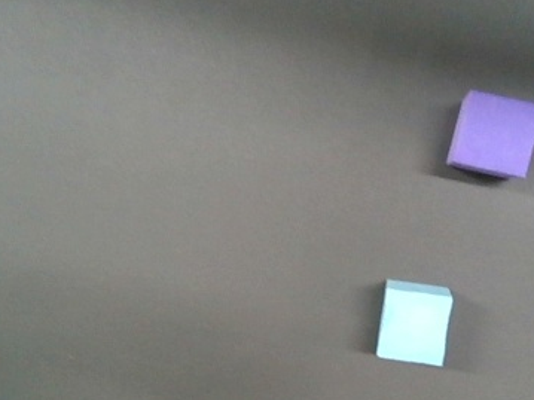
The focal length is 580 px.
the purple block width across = 2.5 in.
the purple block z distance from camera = 18.6 in.
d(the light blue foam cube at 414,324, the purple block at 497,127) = 7.0 in.
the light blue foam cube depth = 19.6 in.
